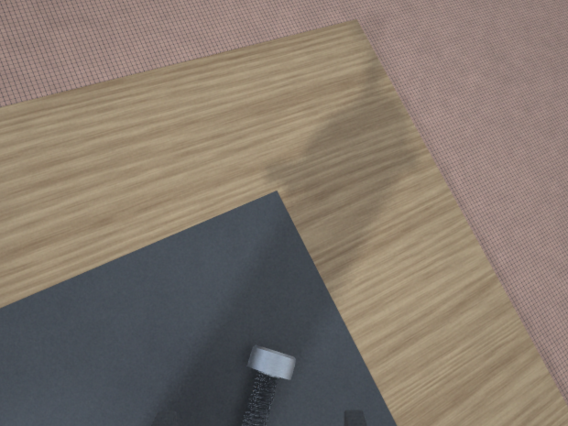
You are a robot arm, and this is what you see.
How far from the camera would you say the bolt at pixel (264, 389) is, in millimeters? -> I'd estimate 322mm.
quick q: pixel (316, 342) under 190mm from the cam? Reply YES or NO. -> NO
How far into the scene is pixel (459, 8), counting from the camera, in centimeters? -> Estimated at 180.1cm.
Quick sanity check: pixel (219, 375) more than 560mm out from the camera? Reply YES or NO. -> NO
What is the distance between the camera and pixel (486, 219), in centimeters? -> Roughly 153.0cm.
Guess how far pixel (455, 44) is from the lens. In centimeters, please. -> 173.6cm or so.
